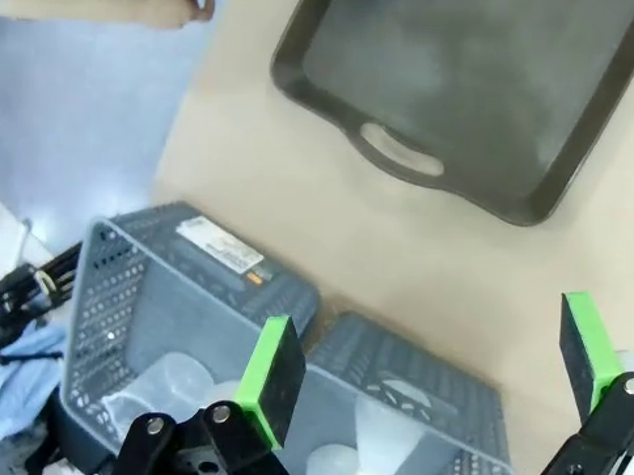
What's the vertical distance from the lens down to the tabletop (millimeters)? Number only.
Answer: 434
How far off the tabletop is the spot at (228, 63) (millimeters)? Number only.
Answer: 0
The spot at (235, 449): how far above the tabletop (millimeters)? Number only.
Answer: 367
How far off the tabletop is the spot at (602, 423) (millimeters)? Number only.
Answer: 359
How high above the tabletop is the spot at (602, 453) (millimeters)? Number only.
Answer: 367
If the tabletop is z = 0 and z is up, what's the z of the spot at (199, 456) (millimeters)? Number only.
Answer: 367
